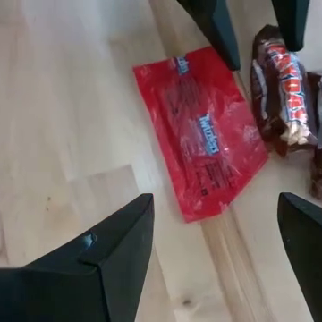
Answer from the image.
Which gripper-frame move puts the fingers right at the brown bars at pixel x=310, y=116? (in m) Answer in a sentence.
Shift 0.060 metres to the right, 0.017 metres up and 0.082 metres forward.
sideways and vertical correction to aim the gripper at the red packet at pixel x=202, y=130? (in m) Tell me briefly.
Approximately 0.007 metres to the left and 0.007 metres up.
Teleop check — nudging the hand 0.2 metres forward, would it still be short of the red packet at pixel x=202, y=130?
No.
